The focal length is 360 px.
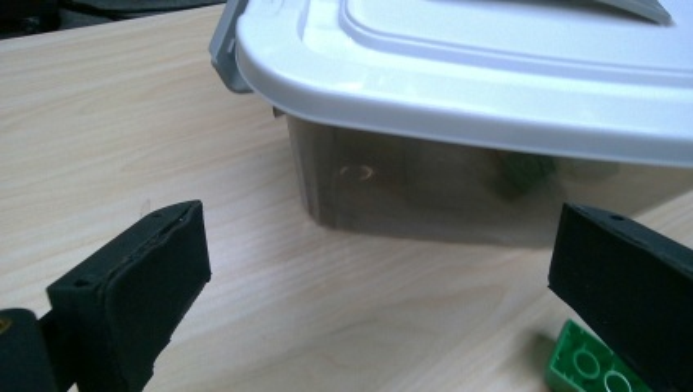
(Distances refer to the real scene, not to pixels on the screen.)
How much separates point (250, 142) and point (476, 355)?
0.680 ft

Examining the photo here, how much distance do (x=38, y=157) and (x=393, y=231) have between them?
0.251 meters

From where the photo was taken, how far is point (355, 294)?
0.699 ft

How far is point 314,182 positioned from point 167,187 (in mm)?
109

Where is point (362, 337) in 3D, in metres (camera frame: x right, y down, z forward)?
(0.009, 0.080, 0.201)

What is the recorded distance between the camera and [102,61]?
0.992 feet

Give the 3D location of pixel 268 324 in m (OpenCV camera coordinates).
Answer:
(-0.044, 0.072, 0.200)

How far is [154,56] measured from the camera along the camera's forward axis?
1.024 feet

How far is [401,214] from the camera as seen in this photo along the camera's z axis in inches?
9.67

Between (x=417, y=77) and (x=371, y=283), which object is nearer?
(x=417, y=77)

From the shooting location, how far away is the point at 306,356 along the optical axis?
0.193m

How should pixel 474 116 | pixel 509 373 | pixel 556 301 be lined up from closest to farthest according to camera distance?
pixel 474 116
pixel 509 373
pixel 556 301

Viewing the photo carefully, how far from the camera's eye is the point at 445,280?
223 mm

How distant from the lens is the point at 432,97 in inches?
4.86

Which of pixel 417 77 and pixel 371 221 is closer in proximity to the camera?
pixel 417 77

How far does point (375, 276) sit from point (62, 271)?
18.4 cm

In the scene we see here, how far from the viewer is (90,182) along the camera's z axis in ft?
0.780

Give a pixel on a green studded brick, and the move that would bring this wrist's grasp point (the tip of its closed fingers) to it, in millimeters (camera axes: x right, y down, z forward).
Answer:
(590, 365), offset (118, 81, 70)
